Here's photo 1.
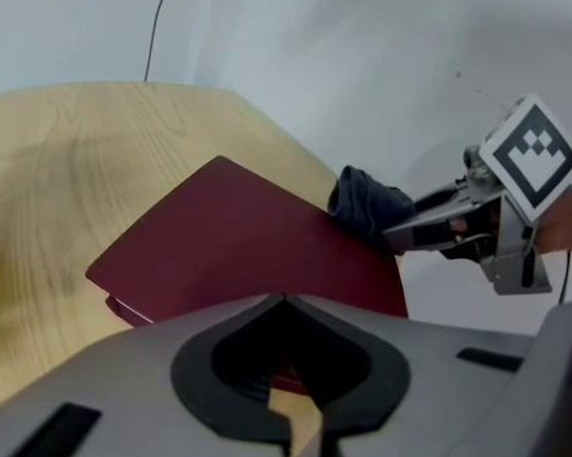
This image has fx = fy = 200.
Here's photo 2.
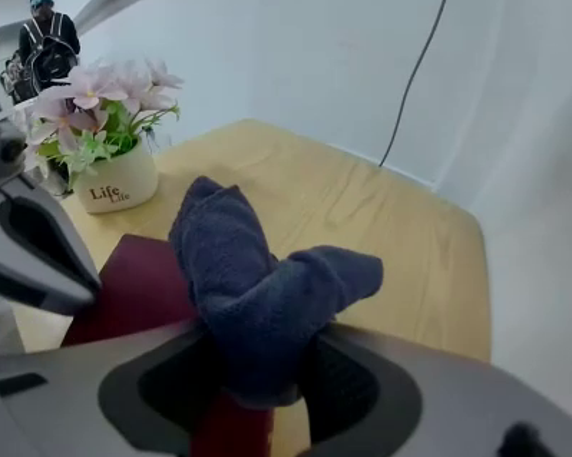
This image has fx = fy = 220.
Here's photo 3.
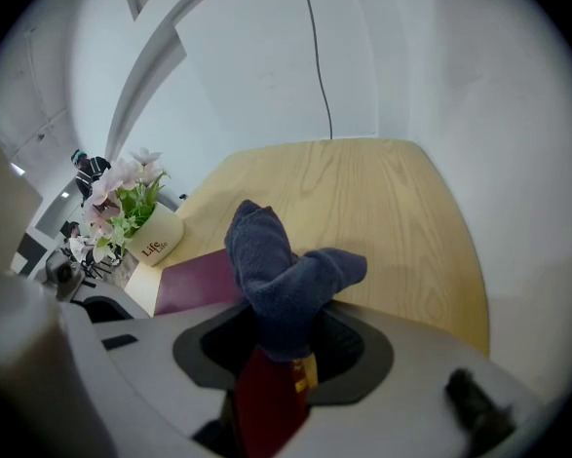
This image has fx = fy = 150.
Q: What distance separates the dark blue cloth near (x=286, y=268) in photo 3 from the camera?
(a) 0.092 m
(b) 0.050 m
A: a
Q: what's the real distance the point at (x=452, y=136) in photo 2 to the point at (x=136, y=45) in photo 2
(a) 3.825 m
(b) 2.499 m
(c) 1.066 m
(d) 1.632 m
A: d
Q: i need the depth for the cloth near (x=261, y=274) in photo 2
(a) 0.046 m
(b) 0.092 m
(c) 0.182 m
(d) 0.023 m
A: b
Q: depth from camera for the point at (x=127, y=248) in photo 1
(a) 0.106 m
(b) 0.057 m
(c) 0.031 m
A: a
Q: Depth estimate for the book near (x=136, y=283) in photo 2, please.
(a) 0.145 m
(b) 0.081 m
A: a
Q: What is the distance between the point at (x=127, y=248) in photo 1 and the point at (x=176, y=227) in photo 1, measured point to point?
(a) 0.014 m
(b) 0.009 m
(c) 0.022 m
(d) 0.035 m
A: d
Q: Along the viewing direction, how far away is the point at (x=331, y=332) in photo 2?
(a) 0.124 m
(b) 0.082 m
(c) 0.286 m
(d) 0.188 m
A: b
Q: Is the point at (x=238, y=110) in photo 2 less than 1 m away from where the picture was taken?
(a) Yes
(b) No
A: a
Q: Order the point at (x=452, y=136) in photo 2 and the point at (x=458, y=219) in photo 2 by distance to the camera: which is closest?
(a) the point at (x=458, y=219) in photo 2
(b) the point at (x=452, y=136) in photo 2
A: a
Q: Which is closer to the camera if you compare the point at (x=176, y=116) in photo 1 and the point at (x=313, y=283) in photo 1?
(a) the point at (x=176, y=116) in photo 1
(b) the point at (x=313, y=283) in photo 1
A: b
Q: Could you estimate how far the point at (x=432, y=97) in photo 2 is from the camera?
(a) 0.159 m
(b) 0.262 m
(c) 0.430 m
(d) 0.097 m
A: c
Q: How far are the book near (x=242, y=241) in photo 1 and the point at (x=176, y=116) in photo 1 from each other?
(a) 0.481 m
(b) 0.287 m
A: b
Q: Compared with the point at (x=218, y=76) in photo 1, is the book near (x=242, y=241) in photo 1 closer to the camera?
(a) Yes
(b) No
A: a
